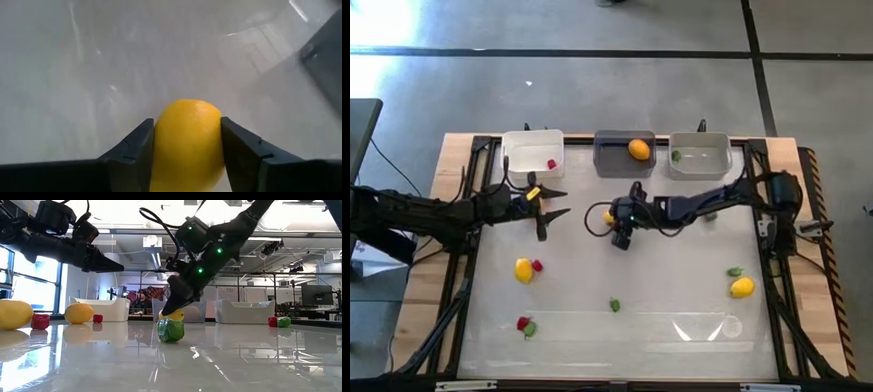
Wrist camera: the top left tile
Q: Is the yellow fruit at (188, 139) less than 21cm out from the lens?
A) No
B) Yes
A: B)
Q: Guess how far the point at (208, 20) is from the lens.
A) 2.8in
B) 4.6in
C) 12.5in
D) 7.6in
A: D)
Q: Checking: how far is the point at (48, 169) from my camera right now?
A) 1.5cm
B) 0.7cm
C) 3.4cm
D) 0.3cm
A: C)
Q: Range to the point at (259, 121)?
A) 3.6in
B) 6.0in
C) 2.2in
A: B)
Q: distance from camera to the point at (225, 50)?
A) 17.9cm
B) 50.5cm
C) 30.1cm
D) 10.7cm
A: A)
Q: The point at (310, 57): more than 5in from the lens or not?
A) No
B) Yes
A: B)
